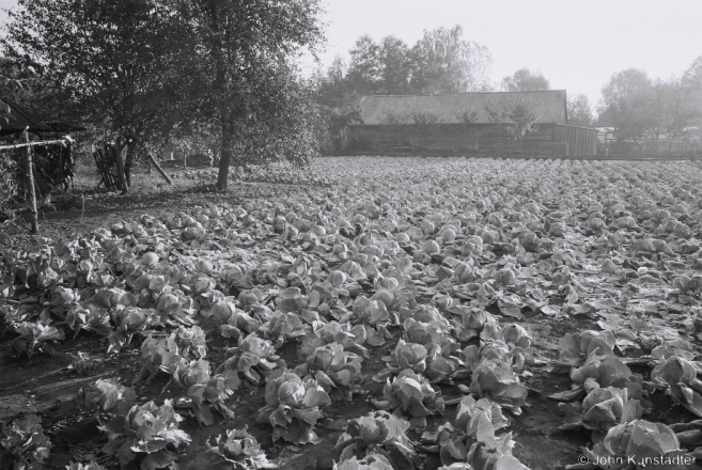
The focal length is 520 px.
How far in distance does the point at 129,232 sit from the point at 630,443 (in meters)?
6.01

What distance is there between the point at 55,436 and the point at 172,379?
584 millimetres

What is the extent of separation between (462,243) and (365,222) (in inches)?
75.5

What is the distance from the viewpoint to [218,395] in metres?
2.70

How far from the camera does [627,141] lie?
1661 inches

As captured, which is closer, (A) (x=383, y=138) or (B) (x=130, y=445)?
(B) (x=130, y=445)

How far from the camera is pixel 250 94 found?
12.1 meters

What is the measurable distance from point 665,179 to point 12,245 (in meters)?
15.3

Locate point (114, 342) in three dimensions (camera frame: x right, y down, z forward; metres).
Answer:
(-1.55, 0.70, 3.41)

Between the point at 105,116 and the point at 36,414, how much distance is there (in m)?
12.1

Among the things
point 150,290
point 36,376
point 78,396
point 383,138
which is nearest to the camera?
point 78,396

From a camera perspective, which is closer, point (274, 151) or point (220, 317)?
point (220, 317)

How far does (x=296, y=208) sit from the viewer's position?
912 centimetres

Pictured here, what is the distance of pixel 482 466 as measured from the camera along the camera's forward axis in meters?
2.02

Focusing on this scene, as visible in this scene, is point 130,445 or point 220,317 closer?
point 130,445

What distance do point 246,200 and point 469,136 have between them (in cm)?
3220

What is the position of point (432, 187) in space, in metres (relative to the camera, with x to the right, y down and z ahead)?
(2.02, -1.19, 12.98)

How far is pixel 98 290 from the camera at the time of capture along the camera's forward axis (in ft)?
12.6

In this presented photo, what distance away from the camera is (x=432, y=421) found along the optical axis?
2604mm

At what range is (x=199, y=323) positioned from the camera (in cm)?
404

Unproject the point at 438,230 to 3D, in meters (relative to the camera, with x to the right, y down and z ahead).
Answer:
(1.25, -0.07, 7.44)

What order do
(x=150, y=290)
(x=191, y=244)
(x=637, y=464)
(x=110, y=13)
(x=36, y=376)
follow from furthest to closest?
(x=110, y=13)
(x=191, y=244)
(x=150, y=290)
(x=36, y=376)
(x=637, y=464)

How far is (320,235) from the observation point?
269 inches
